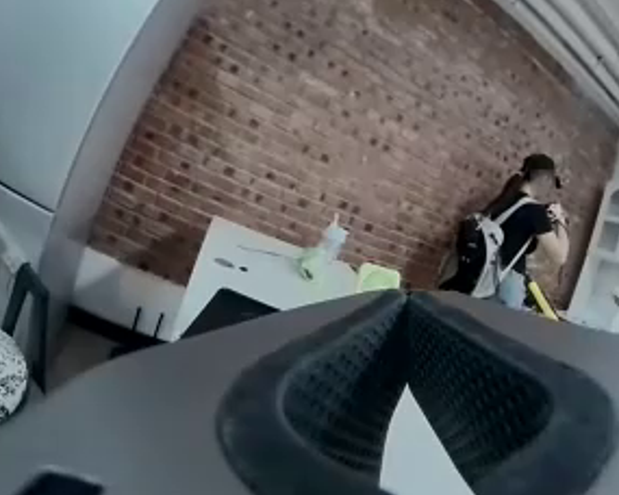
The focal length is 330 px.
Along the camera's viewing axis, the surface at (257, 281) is 0.94 m out.
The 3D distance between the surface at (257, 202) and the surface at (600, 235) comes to 2.70 m.
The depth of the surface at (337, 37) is 1.37 m.
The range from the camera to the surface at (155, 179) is 1.43 m.
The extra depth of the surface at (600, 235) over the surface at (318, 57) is 0.75 m.
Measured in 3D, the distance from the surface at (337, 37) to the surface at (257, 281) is 1.19 m.
